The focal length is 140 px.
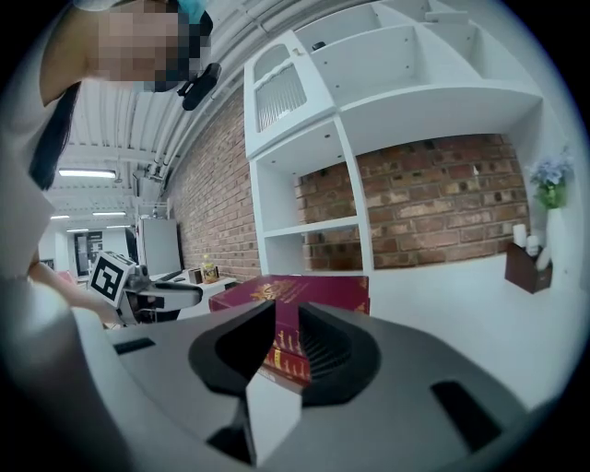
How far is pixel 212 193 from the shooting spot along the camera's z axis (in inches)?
45.28

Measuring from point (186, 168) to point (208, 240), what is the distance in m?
1.27

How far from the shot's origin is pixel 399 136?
0.32 m

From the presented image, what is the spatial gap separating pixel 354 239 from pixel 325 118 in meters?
0.43

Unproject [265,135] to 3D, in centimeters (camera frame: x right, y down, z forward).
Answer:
(-7.2, -29.2, 35.0)

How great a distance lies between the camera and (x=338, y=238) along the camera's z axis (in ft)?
1.89

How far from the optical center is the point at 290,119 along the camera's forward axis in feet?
0.97

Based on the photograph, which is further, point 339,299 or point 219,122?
point 219,122

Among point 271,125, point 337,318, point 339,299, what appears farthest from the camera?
point 271,125

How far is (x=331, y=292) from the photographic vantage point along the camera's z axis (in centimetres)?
21.0

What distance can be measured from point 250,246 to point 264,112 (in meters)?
0.73

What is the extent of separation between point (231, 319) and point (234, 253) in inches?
39.81

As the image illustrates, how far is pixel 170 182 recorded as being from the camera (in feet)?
7.30

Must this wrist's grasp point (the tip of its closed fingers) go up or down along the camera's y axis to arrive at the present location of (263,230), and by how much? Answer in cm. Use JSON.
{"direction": "up", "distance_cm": 7.0}

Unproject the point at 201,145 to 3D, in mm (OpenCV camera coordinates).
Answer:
(-1047, -1086, 1314)

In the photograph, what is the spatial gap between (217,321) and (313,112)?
1.320ft

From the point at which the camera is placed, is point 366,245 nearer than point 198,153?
Yes

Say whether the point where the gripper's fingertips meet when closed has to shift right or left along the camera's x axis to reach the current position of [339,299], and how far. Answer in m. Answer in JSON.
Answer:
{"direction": "right", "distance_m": 0.078}

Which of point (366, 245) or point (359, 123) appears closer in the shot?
point (366, 245)

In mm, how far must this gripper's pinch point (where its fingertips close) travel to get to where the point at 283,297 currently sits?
126

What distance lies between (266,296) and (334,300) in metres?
0.12

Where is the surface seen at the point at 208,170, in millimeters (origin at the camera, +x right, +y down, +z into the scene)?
(-799, -659, 1188)

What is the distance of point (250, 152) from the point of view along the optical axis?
388 millimetres

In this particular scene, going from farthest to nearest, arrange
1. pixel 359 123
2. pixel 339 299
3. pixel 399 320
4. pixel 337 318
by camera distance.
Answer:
pixel 399 320 → pixel 359 123 → pixel 339 299 → pixel 337 318

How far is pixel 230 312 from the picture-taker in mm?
81

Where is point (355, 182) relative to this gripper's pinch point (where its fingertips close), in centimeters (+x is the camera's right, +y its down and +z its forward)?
(13.6, -16.1, 14.5)

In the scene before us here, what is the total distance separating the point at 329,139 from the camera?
0.33m
